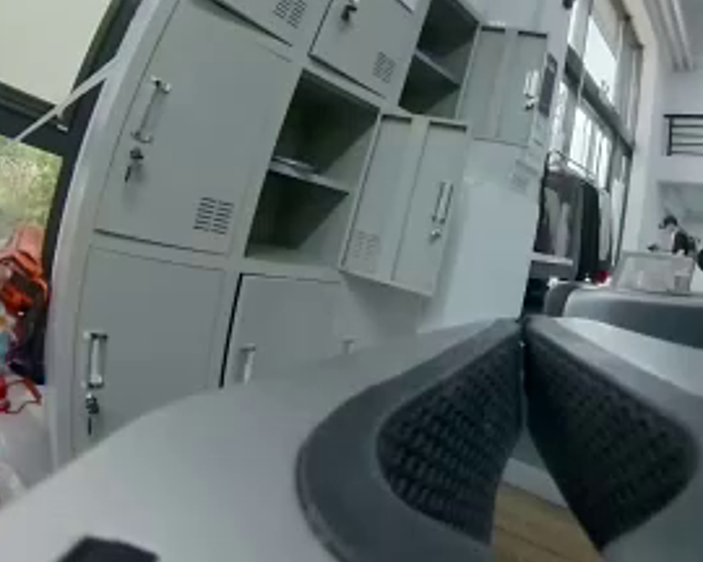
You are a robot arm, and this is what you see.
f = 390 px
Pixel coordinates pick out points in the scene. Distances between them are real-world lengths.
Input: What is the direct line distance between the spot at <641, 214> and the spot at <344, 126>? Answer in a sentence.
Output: The segment joining the spot at <641, 214> and the spot at <344, 126> has a length of 5171 millimeters.
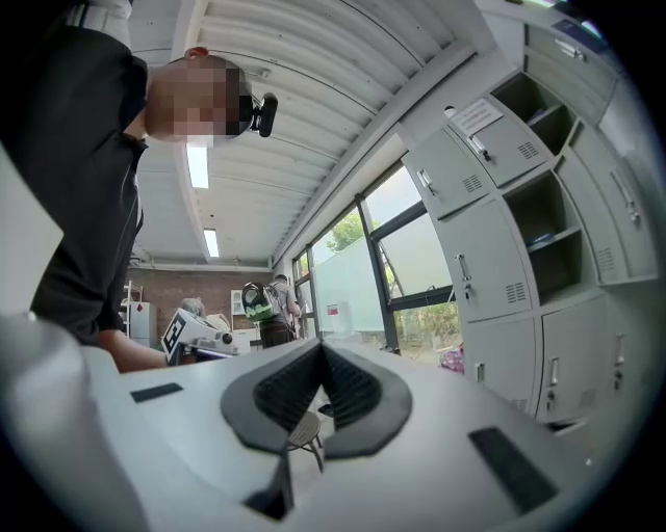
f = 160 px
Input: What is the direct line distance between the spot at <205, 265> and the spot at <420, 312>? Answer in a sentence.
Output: The segment joining the spot at <205, 265> and the spot at <420, 312> has a length of 4879 millimeters.
